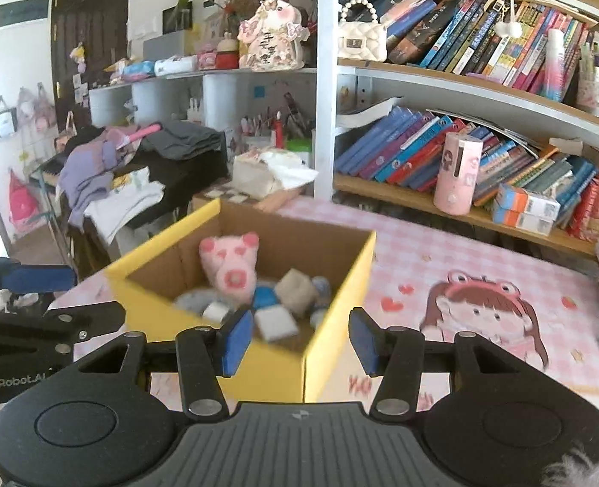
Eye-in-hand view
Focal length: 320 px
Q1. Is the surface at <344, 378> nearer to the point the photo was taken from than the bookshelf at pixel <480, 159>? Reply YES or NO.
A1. YES

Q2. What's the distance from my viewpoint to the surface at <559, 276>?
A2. roughly 487 millimeters

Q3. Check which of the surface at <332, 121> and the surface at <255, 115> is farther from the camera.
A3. the surface at <255, 115>

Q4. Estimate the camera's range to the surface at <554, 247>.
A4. roughly 531 millimeters

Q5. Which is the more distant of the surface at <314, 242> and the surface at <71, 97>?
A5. the surface at <71, 97>

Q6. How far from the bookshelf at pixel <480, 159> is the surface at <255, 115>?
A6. roughly 748 millimeters

